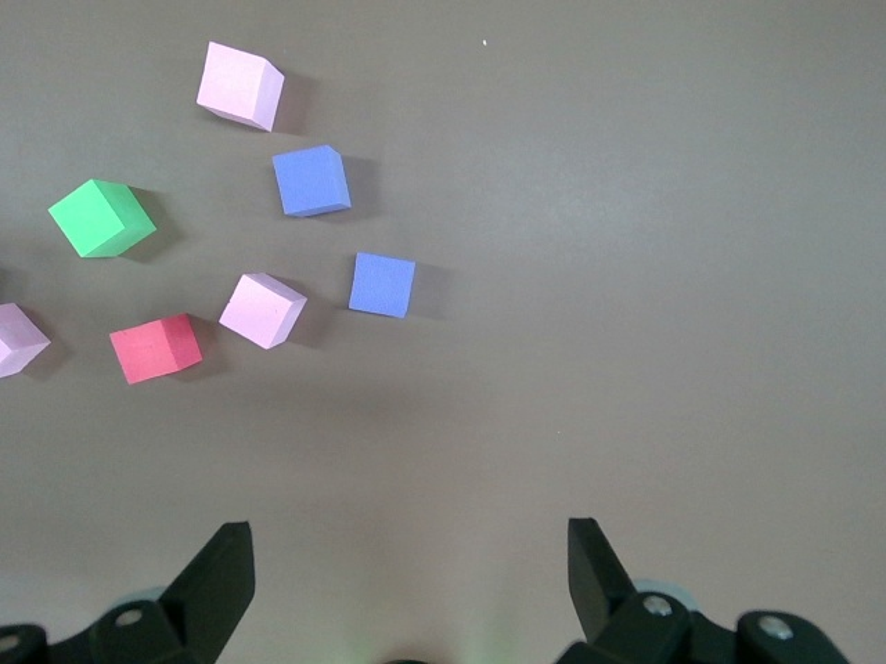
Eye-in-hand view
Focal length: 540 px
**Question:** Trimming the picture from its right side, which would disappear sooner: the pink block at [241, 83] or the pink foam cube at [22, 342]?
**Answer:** the pink block

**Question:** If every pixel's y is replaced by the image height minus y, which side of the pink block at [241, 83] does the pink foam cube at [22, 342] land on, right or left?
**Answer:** left

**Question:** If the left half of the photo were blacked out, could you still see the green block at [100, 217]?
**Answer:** no

